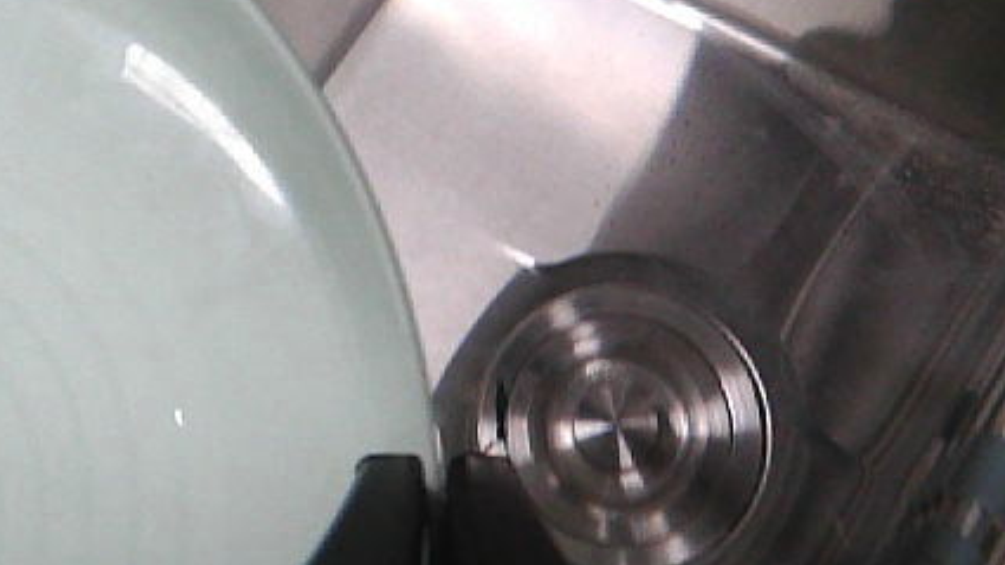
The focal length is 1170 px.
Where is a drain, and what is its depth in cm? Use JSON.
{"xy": [620, 393], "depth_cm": 42.6}
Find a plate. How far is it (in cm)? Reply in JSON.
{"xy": [48, 327], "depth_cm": 16.6}
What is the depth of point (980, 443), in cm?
24.4
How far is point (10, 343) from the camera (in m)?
0.17
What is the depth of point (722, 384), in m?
0.42
